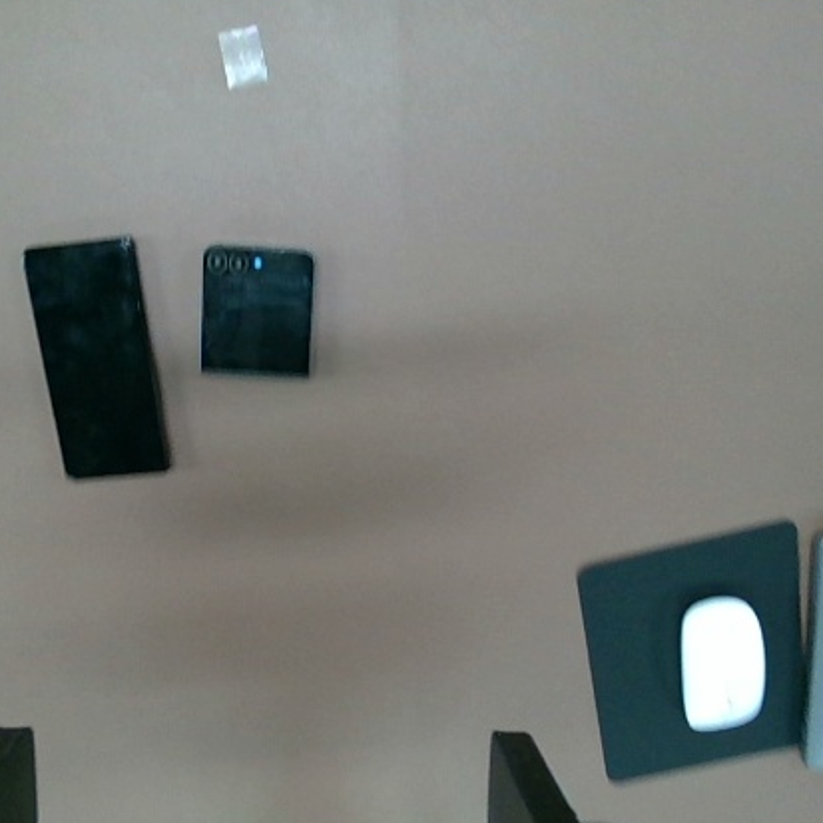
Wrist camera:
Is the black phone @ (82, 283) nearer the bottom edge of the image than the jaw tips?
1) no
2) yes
1) no
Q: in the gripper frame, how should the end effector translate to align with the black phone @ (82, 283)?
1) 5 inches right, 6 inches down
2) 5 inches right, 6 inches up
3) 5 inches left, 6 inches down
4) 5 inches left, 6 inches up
4) 5 inches left, 6 inches up
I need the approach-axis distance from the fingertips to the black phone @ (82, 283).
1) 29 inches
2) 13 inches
2) 13 inches
